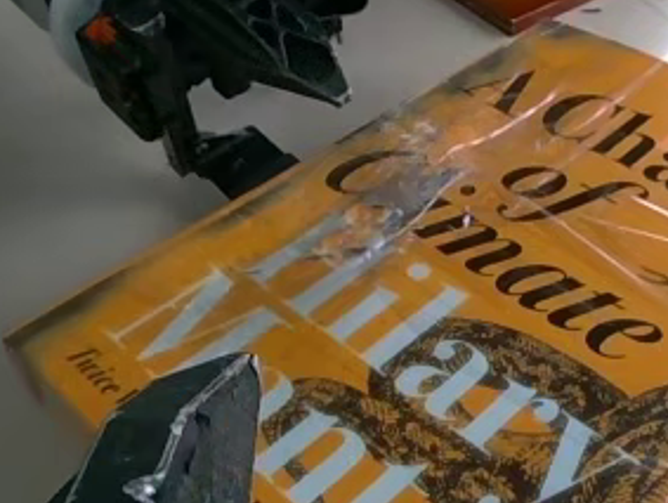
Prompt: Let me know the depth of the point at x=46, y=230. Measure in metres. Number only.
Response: 0.339

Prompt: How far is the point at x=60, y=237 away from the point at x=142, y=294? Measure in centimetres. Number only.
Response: 10.6

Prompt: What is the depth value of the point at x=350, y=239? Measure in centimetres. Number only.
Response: 25.2

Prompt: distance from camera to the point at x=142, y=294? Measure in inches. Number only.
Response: 9.5

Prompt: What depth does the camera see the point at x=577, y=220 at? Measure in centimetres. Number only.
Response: 24.9

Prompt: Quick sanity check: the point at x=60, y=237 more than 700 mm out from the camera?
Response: Nope.

